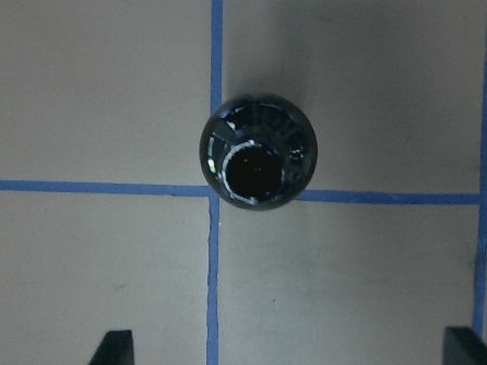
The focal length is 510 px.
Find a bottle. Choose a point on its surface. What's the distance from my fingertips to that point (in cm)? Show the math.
Where the fingertips would meet: pixel (284, 340), depth ≈ 16.0 cm
Bottle: pixel (258, 146), depth ≈ 26.3 cm
Ahead = object depth − fingertip depth = 26.3 − 16.0 = 10.3 cm
Right of the fingertips ≈ -0.6 cm
Down from the fingertips ≈ -6.3 cm
Straight-line distance = √(ahead² + right² + down²) = √(10.3² + (-0.6)² + (-6.3)²) = 12.1 cm
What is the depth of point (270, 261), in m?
0.46
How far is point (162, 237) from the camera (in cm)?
46.0
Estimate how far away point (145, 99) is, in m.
0.45
